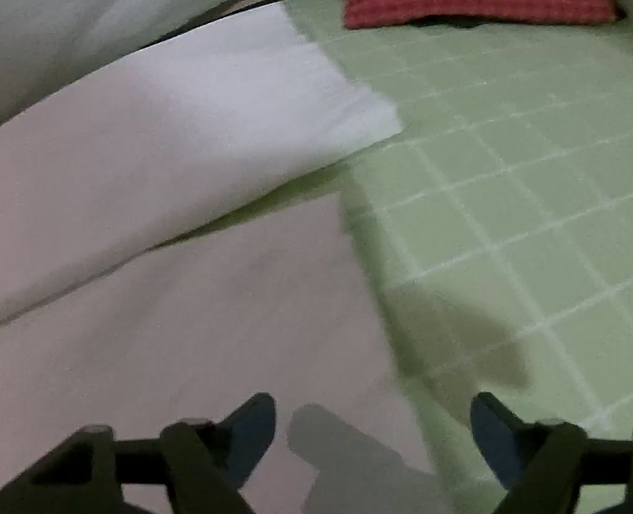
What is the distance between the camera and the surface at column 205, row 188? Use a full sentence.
The image puts the surface at column 205, row 188 at a depth of 0.267m.

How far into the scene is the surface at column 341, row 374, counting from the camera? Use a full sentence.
The estimated depth of the surface at column 341, row 374 from the camera is 0.177m.

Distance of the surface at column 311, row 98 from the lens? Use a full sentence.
The z-distance from the camera to the surface at column 311, row 98 is 0.308m.

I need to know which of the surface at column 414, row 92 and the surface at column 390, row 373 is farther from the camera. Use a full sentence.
Measured from the camera, the farther of the surface at column 414, row 92 and the surface at column 390, row 373 is the surface at column 414, row 92.

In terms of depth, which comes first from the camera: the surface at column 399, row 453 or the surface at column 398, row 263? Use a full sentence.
When the surface at column 399, row 453 and the surface at column 398, row 263 are compared by distance to the camera, the closer is the surface at column 399, row 453.

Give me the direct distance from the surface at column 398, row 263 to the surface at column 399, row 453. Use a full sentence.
A straight line from the surface at column 398, row 263 to the surface at column 399, row 453 would be 0.089m long.

